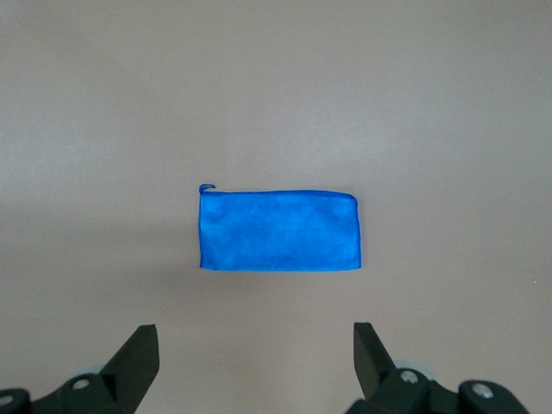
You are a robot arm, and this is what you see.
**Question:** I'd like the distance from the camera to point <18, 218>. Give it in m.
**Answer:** I'd say 0.642 m.

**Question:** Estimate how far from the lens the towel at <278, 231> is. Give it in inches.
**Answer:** About 24.6 in from the camera.

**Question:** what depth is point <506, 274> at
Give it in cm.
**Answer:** Maybe 62.0 cm.

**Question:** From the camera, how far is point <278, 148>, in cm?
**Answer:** About 61.5 cm from the camera.

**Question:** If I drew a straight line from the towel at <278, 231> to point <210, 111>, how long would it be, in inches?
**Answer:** 10.0 in or so.

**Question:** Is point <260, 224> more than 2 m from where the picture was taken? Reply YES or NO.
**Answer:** NO

